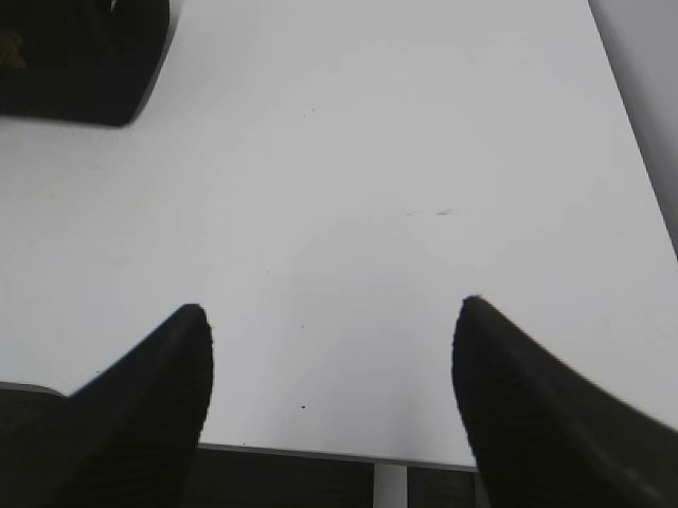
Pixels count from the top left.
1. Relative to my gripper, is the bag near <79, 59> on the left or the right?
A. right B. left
B. left
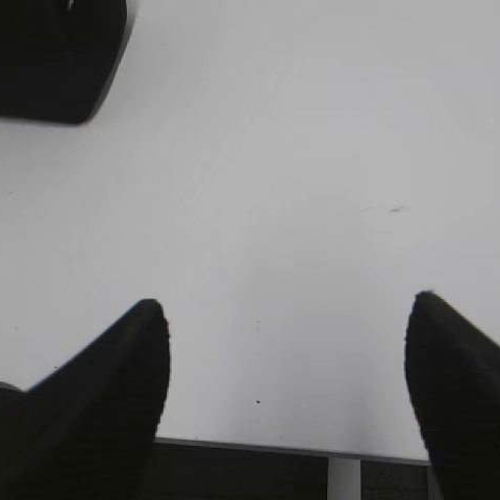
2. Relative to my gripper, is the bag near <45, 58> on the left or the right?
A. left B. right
A. left
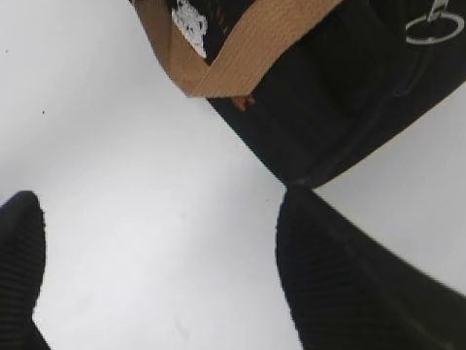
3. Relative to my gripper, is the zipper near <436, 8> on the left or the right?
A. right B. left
A. right
